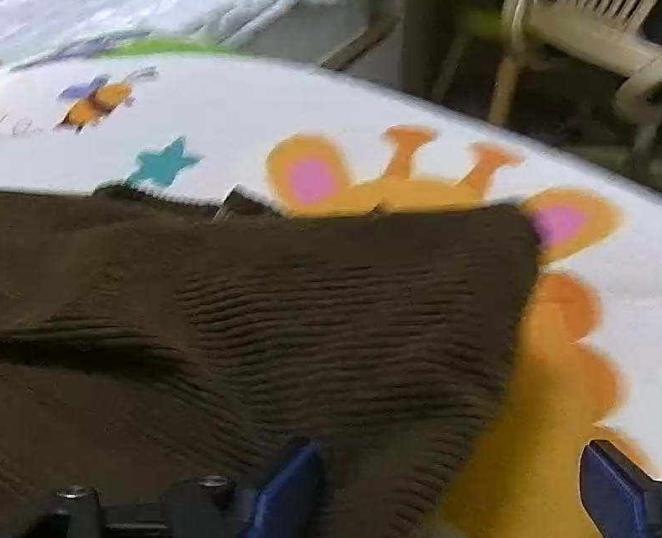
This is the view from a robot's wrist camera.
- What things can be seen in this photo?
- Brown ribbed cloth, cartoon-print surface, gripper fingers, wooden chair
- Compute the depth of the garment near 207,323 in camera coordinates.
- It's about 16.9 cm away.
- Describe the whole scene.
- A dark brown ribbed piece of fabric lies over a white surface printed with colorful cartoon pictures, including an orange animal with pink inner ears. Dark gripper parts with blue tips show along the bottom of the view. Behind the surface there is a light wooden chair and some pale, crumpled material.
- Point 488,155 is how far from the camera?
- Depth: 32.9 cm.
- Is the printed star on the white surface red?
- No, it's teal.
